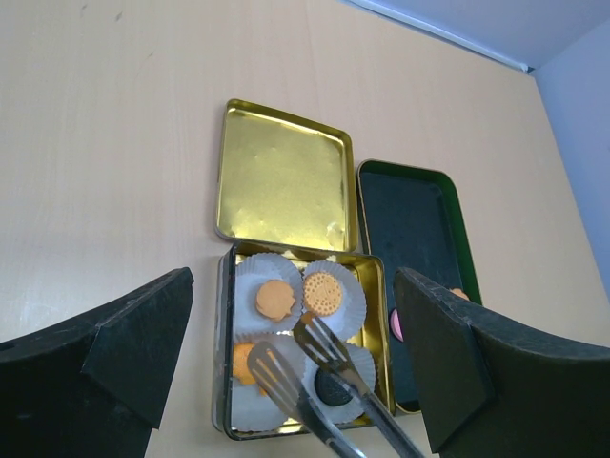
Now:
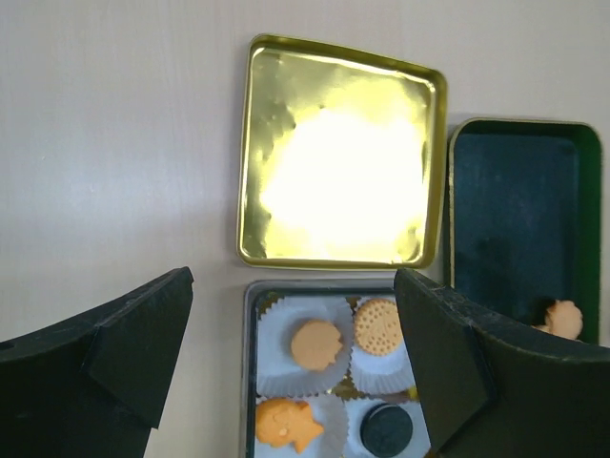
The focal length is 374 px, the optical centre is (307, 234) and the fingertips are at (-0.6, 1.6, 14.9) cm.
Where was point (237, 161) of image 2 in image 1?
[216, 170]
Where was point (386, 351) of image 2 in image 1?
[329, 311]
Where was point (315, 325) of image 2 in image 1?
[274, 282]
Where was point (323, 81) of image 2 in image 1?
[272, 132]
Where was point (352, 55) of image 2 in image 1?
[290, 118]
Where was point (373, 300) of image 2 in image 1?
[316, 271]
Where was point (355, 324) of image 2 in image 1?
[304, 288]
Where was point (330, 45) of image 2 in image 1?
[277, 110]
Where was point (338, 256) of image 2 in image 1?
[288, 241]
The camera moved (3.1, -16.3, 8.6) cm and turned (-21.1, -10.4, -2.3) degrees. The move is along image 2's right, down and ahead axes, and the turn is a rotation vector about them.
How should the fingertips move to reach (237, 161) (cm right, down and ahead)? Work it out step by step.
Same point in image 1: (216, 170)
Lens distortion: small
With the camera's turn undone = (216, 170) rotated by (21.1, 10.4, 2.3) degrees = (284, 12)
Shift in y = 12 − 161 = -149 px
Pixels from centre = 12 − 234 = -222 px
Depth = (focal length × move down − pixels from centre × move ahead) / shift = (374 × (-16.3) − (-222) × 8.6) / (-149) = (-6096.2 − (-1909.2)) / (-149) = -4187 / (-149) = 28.1 cm
Right of the camera = (x − centre x) × depth / focal length = (237 − 307) × 28.1 / 374 = -5.3 cm
Down from the camera = (y − centre y) × depth / focal length = (161 − 234) × 28.1 / 374 = -5.5 cm
From the fingertips = (right, down, depth) − fingertips = (-5.3, -5.5, 28.1) − (-0.6, 1.6, 14.9) = (-4.7, -7.1, 13.2) cm
Would the fingertips close on that exact spot? no
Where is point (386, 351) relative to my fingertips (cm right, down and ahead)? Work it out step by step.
Same point in image 1: (329, 311)
Lens distortion: small
With the camera's turn undone = (329, 311) rotated by (21.1, 10.4, 2.3) degrees = (399, 174)
Shift in y = 174 − 351 = -177 px
Pixels from centre = 174 − 234 = -60 px
Depth = (focal length × move down − pixels from centre × move ahead) / shift = (374 × (-16.3) − (-60) × 8.6) / (-177) = (-6096.2 − (-516)) / (-177) = -5580.2 / (-177) = 31.5 cm
Right of the camera = (x − centre x) × depth / focal length = (386 − 307) × 31.5 / 374 = 6.7 cm
Down from the camera = (y − centre y) × depth / focal length = (351 − 234) × 31.5 / 374 = 9.9 cm
From the fingertips = (right, down, depth) − fingertips = (6.7, 9.9, 31.5) − (-0.6, 1.6, 14.9) = (7.3, 8.3, 16.6) cm
Would the fingertips close on that exact spot? no
